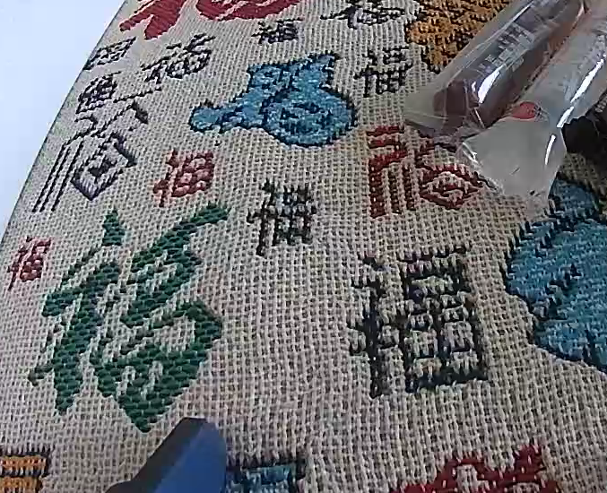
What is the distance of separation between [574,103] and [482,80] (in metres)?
0.029

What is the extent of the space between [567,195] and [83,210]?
15.5cm

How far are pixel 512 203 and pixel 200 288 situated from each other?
0.088m

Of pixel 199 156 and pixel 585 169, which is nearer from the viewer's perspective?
pixel 585 169

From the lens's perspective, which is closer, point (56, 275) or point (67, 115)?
point (56, 275)

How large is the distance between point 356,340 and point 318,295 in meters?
0.017

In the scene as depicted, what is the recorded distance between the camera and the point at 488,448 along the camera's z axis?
0.342ft

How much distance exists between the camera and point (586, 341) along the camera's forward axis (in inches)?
4.42

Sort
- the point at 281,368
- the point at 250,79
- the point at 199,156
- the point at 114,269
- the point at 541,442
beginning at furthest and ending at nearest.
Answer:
the point at 250,79, the point at 199,156, the point at 114,269, the point at 281,368, the point at 541,442

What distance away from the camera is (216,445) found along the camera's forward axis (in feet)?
0.366

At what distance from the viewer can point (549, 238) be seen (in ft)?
0.435

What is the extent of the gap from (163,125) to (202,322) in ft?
0.301

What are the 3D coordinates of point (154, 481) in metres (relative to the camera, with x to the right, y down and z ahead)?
(-0.029, 0.040, 0.090)

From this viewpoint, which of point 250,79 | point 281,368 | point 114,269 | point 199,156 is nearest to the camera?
point 281,368

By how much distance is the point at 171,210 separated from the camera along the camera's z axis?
0.170 meters

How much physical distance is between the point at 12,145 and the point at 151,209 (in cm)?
7.5

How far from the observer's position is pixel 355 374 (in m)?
0.122

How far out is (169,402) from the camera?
13.0cm

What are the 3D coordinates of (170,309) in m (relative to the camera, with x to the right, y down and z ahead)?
(-0.036, 0.016, 0.147)

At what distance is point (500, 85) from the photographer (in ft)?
0.507

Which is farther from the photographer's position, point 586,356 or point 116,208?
point 116,208

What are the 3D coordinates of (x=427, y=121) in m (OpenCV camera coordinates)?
(0.038, -0.040, 0.170)

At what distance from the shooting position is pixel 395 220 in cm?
14.8
